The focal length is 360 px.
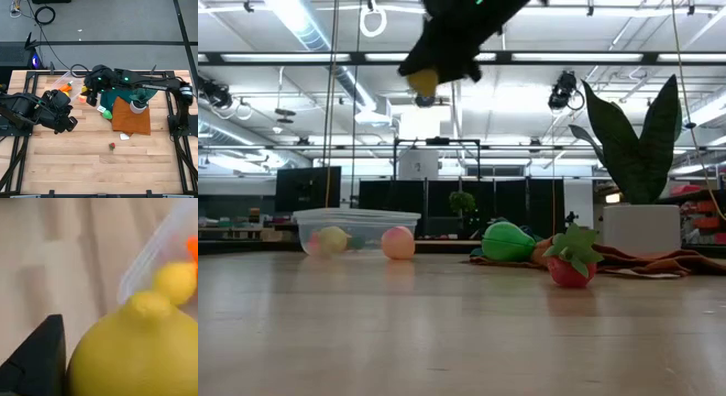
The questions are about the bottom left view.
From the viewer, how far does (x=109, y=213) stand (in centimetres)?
45.3

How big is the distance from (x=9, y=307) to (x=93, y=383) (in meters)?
0.33

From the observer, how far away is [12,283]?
0.41m

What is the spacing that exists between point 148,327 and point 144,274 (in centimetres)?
27.7

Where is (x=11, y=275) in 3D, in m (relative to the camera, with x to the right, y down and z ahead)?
(-0.099, -0.025, 0.416)

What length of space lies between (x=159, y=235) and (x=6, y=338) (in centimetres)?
18.9

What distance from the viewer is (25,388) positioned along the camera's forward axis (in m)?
0.07

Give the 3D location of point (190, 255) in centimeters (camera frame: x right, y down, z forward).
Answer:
(10.0, -4.5, 39.0)

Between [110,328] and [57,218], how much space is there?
38.5 cm

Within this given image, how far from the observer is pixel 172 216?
364 mm

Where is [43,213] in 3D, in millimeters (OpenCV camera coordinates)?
(-71, -107, 458)

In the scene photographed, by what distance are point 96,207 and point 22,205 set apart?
9.6 cm

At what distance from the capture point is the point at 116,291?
1.316ft

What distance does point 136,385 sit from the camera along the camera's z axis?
0.08 m

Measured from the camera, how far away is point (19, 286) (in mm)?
409

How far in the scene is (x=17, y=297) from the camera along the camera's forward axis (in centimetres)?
40.4

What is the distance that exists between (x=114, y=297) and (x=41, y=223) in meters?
0.14

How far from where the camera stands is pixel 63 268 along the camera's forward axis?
417mm
